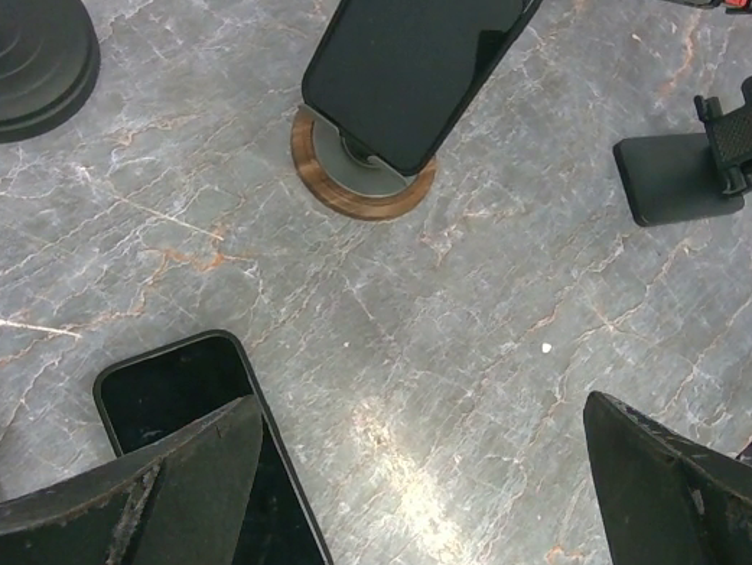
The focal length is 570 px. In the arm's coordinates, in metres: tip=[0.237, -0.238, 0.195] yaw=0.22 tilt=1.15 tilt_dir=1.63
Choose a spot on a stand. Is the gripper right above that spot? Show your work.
Stand: at (26, 39)
Spot straight below the gripper: (315, 445)
Gap right in the picture: about -0.160 m
Gap up in the picture: about 0.200 m
Picture right, in the arm's axes = (cos(yaw), sin(yaw)) = (cos(0.22), sin(0.22)) = (0.976, 0.218)
Picture up, in the arm's axes = (-sin(yaw), cos(yaw)) = (-0.218, 0.976)
Move = gap right * picture right + gap up * picture up = -0.160 * (0.976, 0.218) + 0.200 * (-0.218, 0.976) = (-0.200, 0.160) m
Goal = tip + move = (0.237, -0.238) + (-0.200, 0.160) = (0.037, -0.078) m
Length of the move = sqrt((-0.200)^2 + 0.160^2) = 0.256 m
Lined up (within 0.02 m)? 0.256 >= 0.02, so no
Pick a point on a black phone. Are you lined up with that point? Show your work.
Black phone: at (152, 393)
Spot straight below the gripper: (315, 445)
Gap right in the picture: about -0.085 m
Gap up in the picture: about 0.023 m
Picture right, in the arm's axes = (cos(yaw), sin(yaw)) = (cos(0.22), sin(0.22)) = (0.976, 0.218)
Picture up, in the arm's axes = (-sin(yaw), cos(yaw)) = (-0.218, 0.976)
Move = gap right * picture right + gap up * picture up = -0.085 * (0.976, 0.218) + 0.023 * (-0.218, 0.976) = (-0.088, 0.004) m
Goal = tip + move = (0.237, -0.238) + (-0.088, 0.004) = (0.149, -0.234) m
Length of the move = sqrt((-0.088)^2 + 0.004^2) = 0.088 m
Lined up (within 0.02 m)? 0.088 >= 0.02, so no
